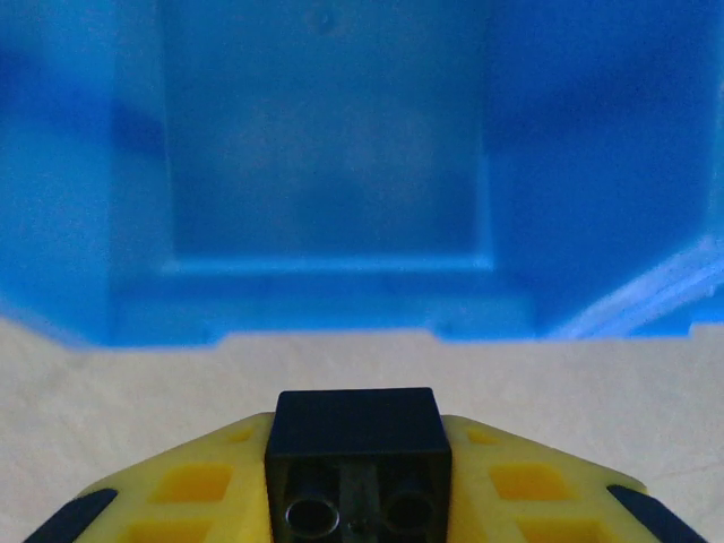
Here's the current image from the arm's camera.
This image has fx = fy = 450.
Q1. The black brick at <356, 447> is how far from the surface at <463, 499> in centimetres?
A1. 1.9 cm

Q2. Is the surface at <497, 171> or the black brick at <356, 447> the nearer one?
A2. the black brick at <356, 447>

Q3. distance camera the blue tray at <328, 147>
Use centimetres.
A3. 17.5 cm

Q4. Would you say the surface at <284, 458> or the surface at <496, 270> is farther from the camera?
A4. the surface at <496, 270>

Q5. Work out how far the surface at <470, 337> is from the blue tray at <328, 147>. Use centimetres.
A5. 9.2 cm

